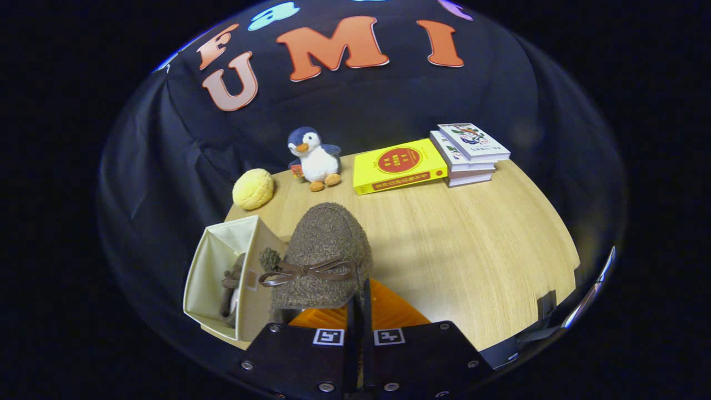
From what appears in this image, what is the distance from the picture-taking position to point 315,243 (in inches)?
5.58

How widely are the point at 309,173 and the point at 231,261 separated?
0.38m

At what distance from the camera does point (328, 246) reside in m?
0.14

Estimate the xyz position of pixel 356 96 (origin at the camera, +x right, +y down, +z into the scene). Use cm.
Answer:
(-1.8, -46.6, 55.6)

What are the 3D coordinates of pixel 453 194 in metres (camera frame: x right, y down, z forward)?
(0.253, -0.040, 0.456)

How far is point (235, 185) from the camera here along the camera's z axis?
1.720 feet

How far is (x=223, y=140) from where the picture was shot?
698mm

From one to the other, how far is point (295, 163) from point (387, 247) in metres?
0.42

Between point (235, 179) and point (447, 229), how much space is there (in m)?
1.09

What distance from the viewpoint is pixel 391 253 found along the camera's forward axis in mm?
383

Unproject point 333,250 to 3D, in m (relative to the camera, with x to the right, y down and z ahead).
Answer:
(-0.021, 0.038, 0.135)

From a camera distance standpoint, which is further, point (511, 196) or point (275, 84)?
point (275, 84)

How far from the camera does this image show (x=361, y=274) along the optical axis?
0.13 metres

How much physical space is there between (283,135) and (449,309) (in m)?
0.89

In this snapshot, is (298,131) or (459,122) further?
(459,122)

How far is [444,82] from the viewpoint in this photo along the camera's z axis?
1.539 feet

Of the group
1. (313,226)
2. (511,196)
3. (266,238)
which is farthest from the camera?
(511,196)

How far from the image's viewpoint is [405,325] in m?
0.08

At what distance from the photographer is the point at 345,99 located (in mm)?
564

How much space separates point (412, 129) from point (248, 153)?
81.0 cm

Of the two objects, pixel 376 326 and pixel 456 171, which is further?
pixel 456 171

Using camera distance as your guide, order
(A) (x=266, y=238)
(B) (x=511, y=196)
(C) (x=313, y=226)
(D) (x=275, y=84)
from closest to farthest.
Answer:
(C) (x=313, y=226) < (A) (x=266, y=238) < (B) (x=511, y=196) < (D) (x=275, y=84)

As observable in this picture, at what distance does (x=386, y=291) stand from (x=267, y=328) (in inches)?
3.42
